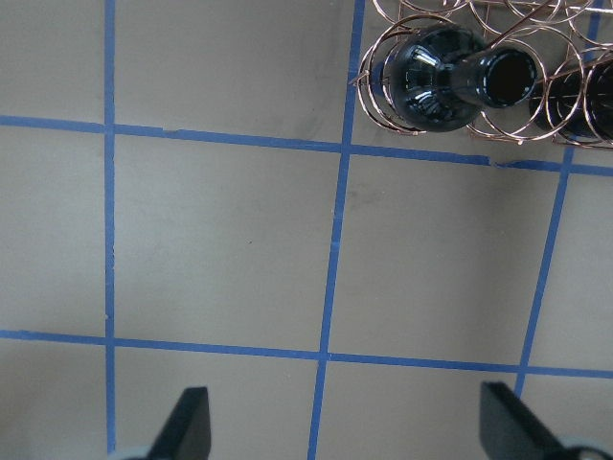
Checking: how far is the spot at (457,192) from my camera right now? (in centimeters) 47.7 centimeters
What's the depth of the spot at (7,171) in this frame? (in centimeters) 46.3 centimeters
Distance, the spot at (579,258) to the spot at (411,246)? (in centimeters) 19.1 centimeters
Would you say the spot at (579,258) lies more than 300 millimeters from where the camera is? yes
